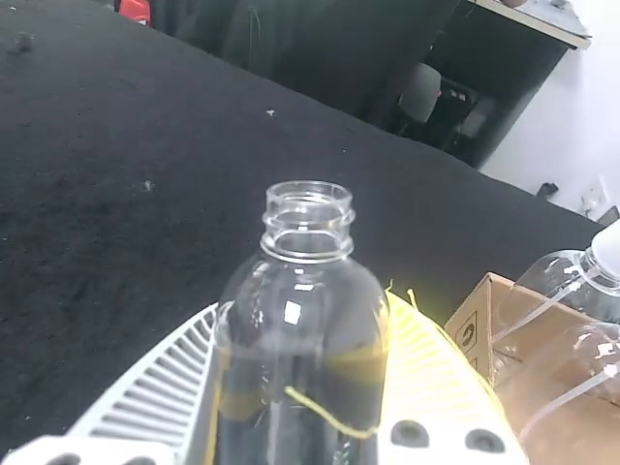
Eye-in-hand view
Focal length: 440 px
Identify whichever of the spot at <166, 185> and the spot at <515, 112> lies farther from the camera. Use a full sentence.
Comparing how far the spot at <166, 185> and the spot at <515, 112> are from the camera, the farther is the spot at <515, 112>.
Judging from the image, how far is the spot at <610, 24> from the spot at <142, 146>, in centimeters? A rough figure will do. Use a full sentence.
The actual distance between the spot at <610, 24> and the spot at <142, 146> is close to 162cm.
Which lies at a shorter distance from the camera: the spot at <370, 169> or the spot at <271, 16>? Use a full sentence.
Of the spot at <370, 169> and the spot at <271, 16>, nearest the camera position is the spot at <370, 169>.
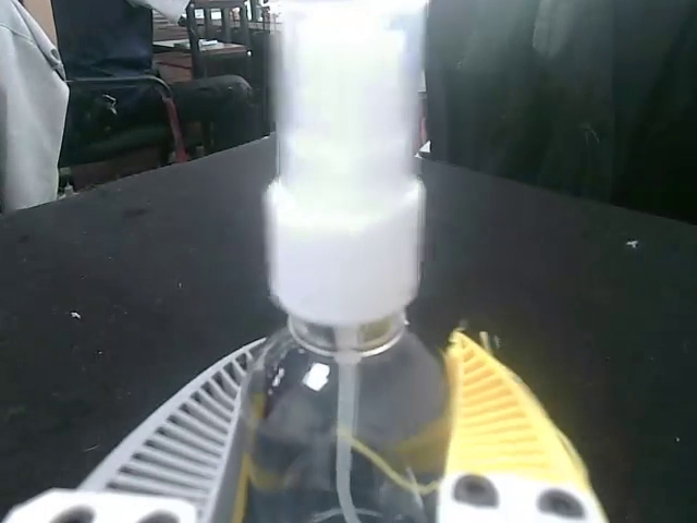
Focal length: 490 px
Identify whichever of the spot at <684, 161> and the spot at <217, 28> lies farther from the camera. Use a full sentence.
Comparing how far the spot at <684, 161> and the spot at <217, 28> are from the camera, the farther is the spot at <217, 28>.
Judging from the image, how far is the spot at <191, 488> from the spot at <217, 28>, in centimeters? A rough figure will do. Use a full sentence.
The actual distance between the spot at <191, 488> and the spot at <217, 28> is close to 280cm.
Which lies at a shorter distance from the camera: the spot at <516, 219> or the spot at <693, 406>? Use a full sentence.
Of the spot at <516, 219> and the spot at <693, 406>, nearest the camera position is the spot at <693, 406>.
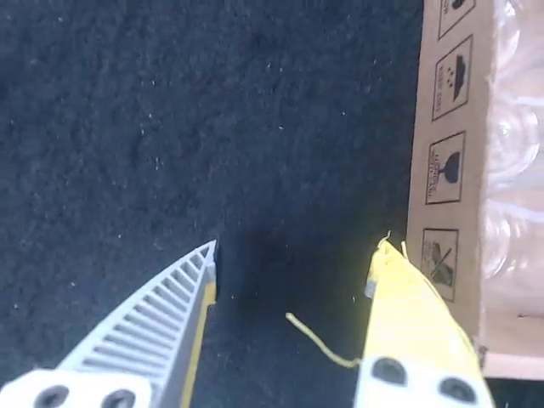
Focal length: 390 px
Identify whichever of the box at <442, 161> and the spot at <125, 321> lies farther from the camera. Use a full sentence.
Comparing how far the box at <442, 161> and the spot at <125, 321> are from the camera, the farther is the box at <442, 161>.
Judging from the image, how far is the box at <442, 161> from the spot at <68, 48>, in centimeters? A rough figure will do. Use a full sentence.
The actual distance between the box at <442, 161> and the spot at <68, 48> is close to 15cm.
Which lies at a shorter distance from the camera: the spot at <501, 209> or the spot at <407, 326>? Use a full sentence.
Of the spot at <501, 209> and the spot at <407, 326>, nearest the camera position is the spot at <407, 326>.
